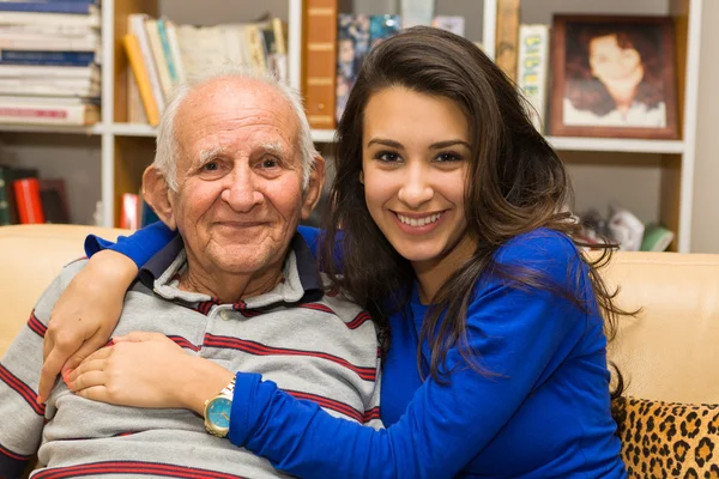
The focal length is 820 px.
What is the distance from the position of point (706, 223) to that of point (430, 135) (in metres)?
1.40

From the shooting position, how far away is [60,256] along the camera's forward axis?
1761 millimetres

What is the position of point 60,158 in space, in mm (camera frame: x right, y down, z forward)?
(-1067, -289, 2934)

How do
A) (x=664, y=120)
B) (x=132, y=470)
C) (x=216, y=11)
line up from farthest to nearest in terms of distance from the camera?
(x=216, y=11) → (x=664, y=120) → (x=132, y=470)

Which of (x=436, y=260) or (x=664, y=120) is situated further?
(x=664, y=120)

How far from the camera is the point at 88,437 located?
1351mm

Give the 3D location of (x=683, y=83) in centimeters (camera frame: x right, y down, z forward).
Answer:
(88, -43, 224)

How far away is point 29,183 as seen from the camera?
2.64 m

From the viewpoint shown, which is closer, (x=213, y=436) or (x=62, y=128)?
(x=213, y=436)

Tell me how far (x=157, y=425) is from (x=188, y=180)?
0.43 metres

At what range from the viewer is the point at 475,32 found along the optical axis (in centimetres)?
256

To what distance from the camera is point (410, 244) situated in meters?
1.37

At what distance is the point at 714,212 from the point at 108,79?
179 centimetres

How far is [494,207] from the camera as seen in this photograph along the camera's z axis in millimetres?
1315

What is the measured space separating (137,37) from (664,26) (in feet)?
5.06

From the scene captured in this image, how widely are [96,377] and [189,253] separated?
312mm

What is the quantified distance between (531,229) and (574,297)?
14cm

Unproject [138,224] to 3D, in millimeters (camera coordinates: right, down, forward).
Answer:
(-676, -46, 2514)

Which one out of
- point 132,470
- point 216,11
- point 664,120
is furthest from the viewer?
point 216,11

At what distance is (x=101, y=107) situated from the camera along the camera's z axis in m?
2.52

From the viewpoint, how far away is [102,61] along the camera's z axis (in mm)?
2469

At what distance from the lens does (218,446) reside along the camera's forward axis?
1315mm
